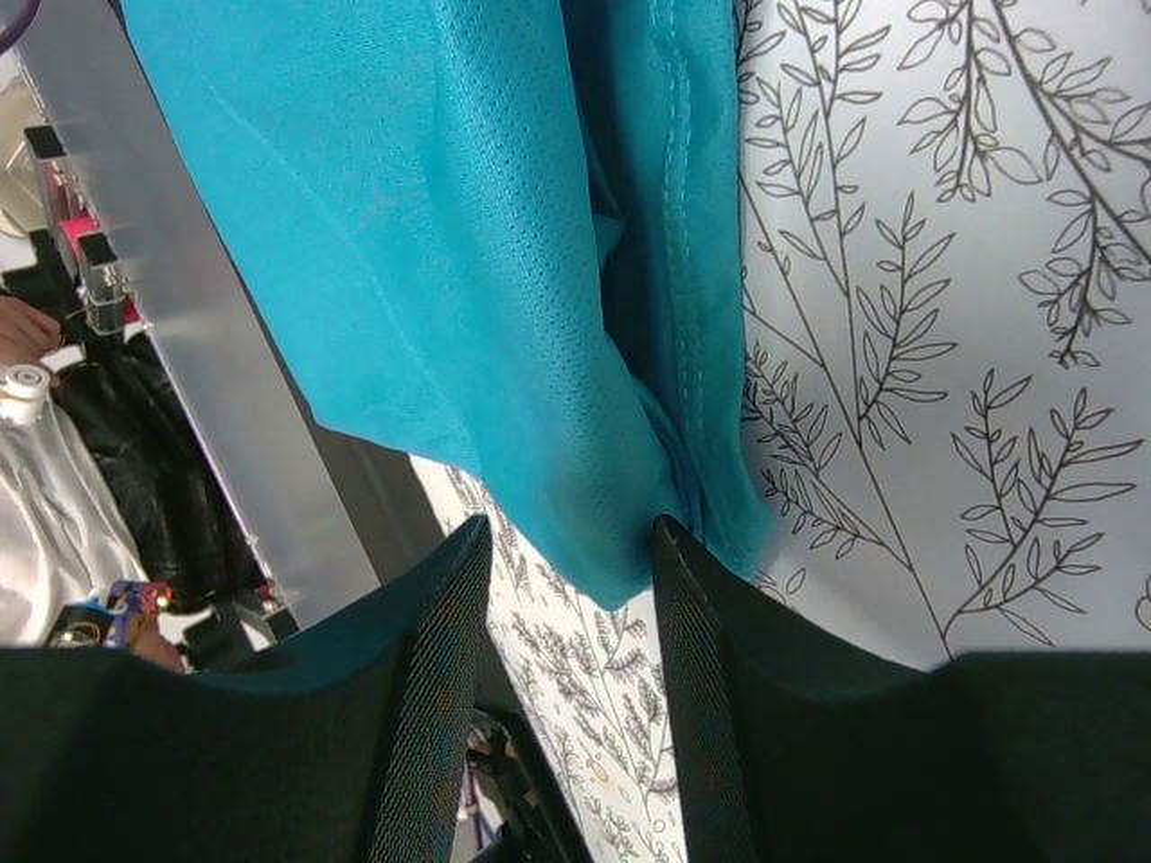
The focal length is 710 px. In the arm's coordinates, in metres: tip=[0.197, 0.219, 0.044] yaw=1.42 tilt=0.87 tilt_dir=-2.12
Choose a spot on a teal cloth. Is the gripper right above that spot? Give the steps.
Teal cloth: pixel (470, 198)
Going straight down, the gripper lands at: (569, 530)
Gap right in the picture ~ -0.009 m
Gap up in the picture ~ 0.068 m
Picture right, in the arm's axes = (cos(yaw), sin(yaw)) = (cos(1.42), sin(1.42)) = (0.150, 0.989)
Picture up, in the arm's axes = (-sin(yaw), cos(yaw)) = (-0.989, 0.150)
Move = gap right * picture right + gap up * picture up = -0.009 * (0.150, 0.989) + 0.068 * (-0.989, 0.150) = (-0.069, 0.001) m
Goal = tip + move = (0.197, 0.219) + (-0.069, 0.001) = (0.128, 0.220) m
Distance to move = sqrt((-0.069)**2 + 0.001**2) = 0.069 m
Lined up (within 0.02 m)? 0.069 >= 0.02, so no
